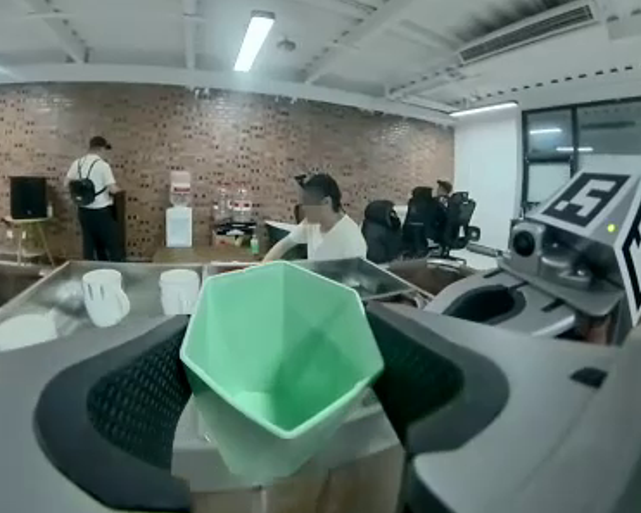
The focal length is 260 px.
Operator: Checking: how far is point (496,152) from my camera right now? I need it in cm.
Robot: 424.6
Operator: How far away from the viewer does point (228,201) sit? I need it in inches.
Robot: 122.4
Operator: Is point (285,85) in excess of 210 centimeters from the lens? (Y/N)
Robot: Y
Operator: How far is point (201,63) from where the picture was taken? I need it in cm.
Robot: 248.5
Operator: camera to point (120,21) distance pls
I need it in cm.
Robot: 140.6
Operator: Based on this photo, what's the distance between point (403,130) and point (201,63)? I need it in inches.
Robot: 140.5
